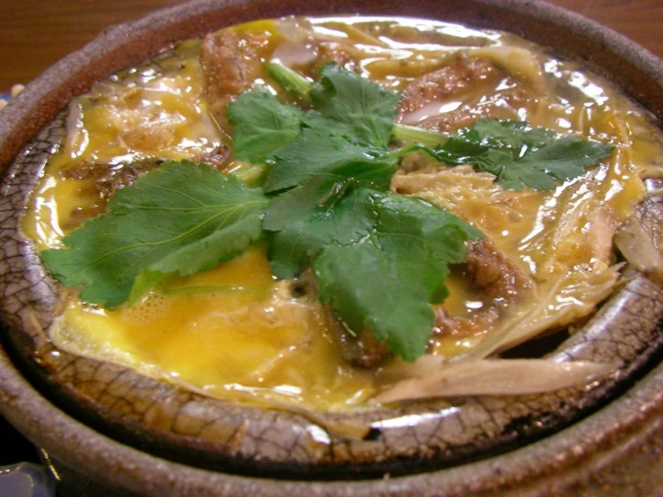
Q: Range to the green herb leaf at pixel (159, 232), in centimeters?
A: 18.0 centimeters
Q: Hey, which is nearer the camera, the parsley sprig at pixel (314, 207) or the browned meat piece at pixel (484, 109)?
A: the parsley sprig
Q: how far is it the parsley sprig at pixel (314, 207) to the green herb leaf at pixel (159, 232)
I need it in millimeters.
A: 29 millimeters
